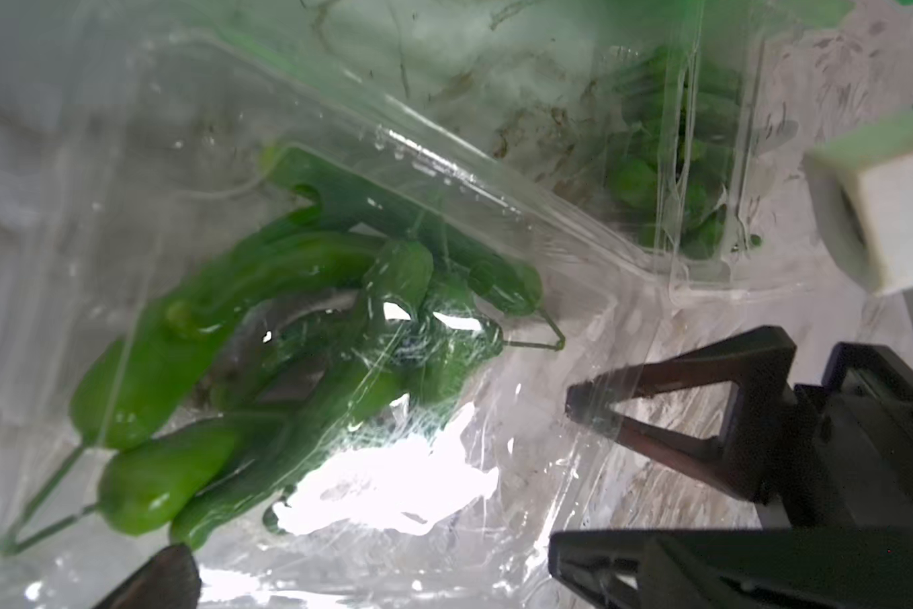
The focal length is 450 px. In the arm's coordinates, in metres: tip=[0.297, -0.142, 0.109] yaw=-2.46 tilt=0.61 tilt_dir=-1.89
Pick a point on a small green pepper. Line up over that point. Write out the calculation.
Small green pepper: at (357, 388)
Spot straight below the gripper: (332, 452)
Offset right in the picture ~ 0.008 m
Offset up in the picture ~ 0.018 m
Picture right, in the arm's axes = (cos(yaw), sin(yaw)) = (cos(-2.46), sin(-2.46)) = (-0.777, -0.630)
Picture up, in the arm's axes = (-sin(yaw), cos(yaw)) = (0.630, -0.777)
Move = offset right * picture right + offset up * picture up = 0.008 * (-0.777, -0.630) + 0.018 * (0.630, -0.777) = (0.005, -0.019) m
New position = tip + move = (0.297, -0.142) + (0.005, -0.019) = (0.302, -0.161) m
Length of the move = sqrt(0.005**2 + (-0.019)**2) = 0.01965 m
Lined up to begin with (within 0.02 m)? 0.01965 < 0.02, so yes
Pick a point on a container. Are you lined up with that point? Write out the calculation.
Container: at (420, 520)
Spot straight below the gripper: (332, 452)
Offset right in the picture ~ 0.057 m
Offset up in the picture ~ -0.064 m
Picture right, in the arm's axes = (cos(yaw), sin(yaw)) = (cos(-2.46), sin(-2.46)) = (-0.777, -0.630)
Picture up, in the arm's axes = (-sin(yaw), cos(yaw)) = (0.630, -0.777)
Move = offset right * picture right + offset up * picture up = 0.057 * (-0.777, -0.630) + (-0.064) * (0.630, -0.777) = (-0.085, 0.014) m
New position = tip + move = (0.297, -0.142) + (-0.085, 0.014) = (0.212, -0.128) m
Length of the move = sqrt((-0.085)**2 + 0.014**2) = 0.086 m
Lined up (within 0.02 m)? 0.086 >= 0.02, so no
